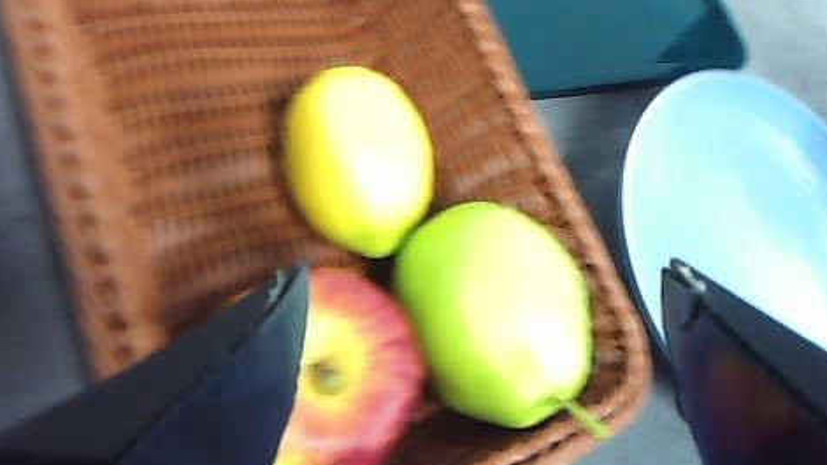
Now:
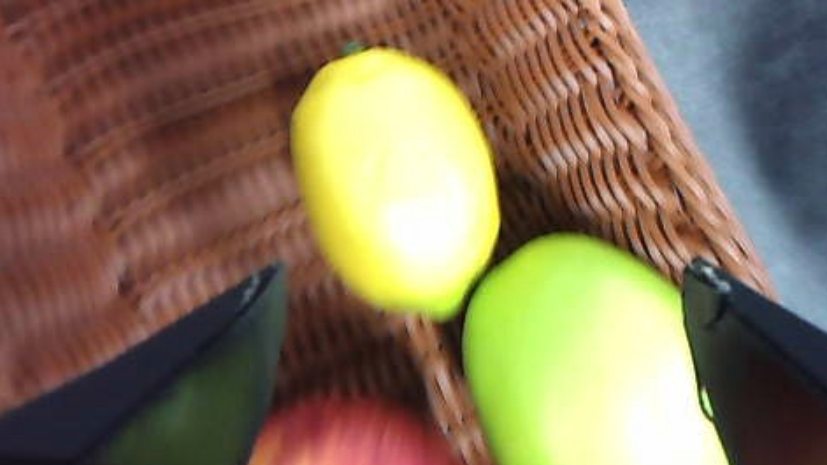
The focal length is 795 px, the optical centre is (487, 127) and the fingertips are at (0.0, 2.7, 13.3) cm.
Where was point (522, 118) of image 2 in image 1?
[441, 151]
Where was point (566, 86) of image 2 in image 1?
[477, 128]
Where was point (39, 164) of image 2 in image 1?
[87, 114]
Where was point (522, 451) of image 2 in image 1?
[441, 323]
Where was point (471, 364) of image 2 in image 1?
[402, 279]
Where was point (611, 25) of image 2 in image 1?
[512, 86]
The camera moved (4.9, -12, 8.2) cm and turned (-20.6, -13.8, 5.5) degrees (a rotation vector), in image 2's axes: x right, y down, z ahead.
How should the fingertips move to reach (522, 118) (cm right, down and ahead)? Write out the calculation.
In image 1: (441, 151)
Lens distortion: small
Corrected for the turn = (441, 151) rotated by (20.6, 13.8, -5.5) degrees = (627, -153)
Parallax in y = -153 - 118 = -271 px
Pixels from centre = -153 - 127 = -280 px
Depth = (focal length × move down - pixels from centre × move ahead) / parallax = (795 × (-12) - (-280) × 8.2) / (-271) = (-9540 - (-2296)) / (-271) = -7244 / (-271) = 26.7 cm
Right of the camera = (x - centre x) × depth / focal length = (522 - 487) × 26.7 / 795 = 1.2 cm
Down from the camera = (y - centre y) × depth / focal length = (118 - 127) × 26.7 / 795 = -0.3 cm
From the fingertips = (right, down, depth) - fingertips = (1.2, -0.3, 26.7) - (0.0, 2.7, 13.3) = (1.2, -3.0, 13.4) cm
Would the fingertips close on that exact spot? no
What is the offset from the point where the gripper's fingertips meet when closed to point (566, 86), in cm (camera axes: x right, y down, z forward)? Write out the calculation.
In image 1: (477, 128)
Lens distortion: small
Corrected for the turn = (477, 128) rotated by (20.6, 13.8, -5.5) degrees = (665, -185)
Parallax in y = -185 - 86 = -271 px
Pixels from centre = -185 - 127 = -312 px
Depth = (focal length × move down - pixels from centre × move ahead) / parallax = (795 × (-12) - (-312) × 8.2) / (-271) = (-9540 - (-2558.4)) / (-271) = -6981.6 / (-271) = 25.8 cm
Right of the camera = (x - centre x) × depth / focal length = (566 - 487) × 25.8 / 795 = 2.6 cm
Down from the camera = (y - centre y) × depth / focal length = (86 - 127) × 25.8 / 795 = -1.3 cm
From the fingertips = (right, down, depth) - fingertips = (2.6, -1.3, 25.8) - (0.0, 2.7, 13.3) = (2.6, -4.0, 12.5) cm
Would the fingertips close on that exact spot? no
